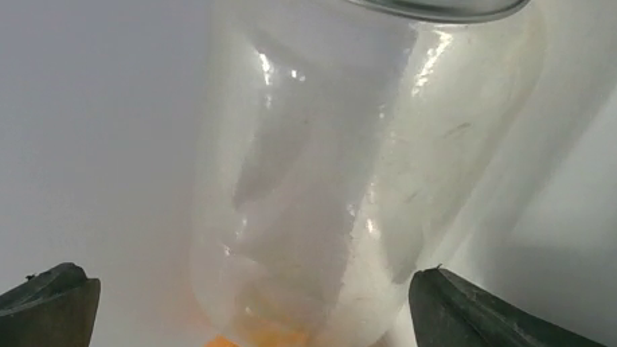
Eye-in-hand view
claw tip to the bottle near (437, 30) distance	3 inches
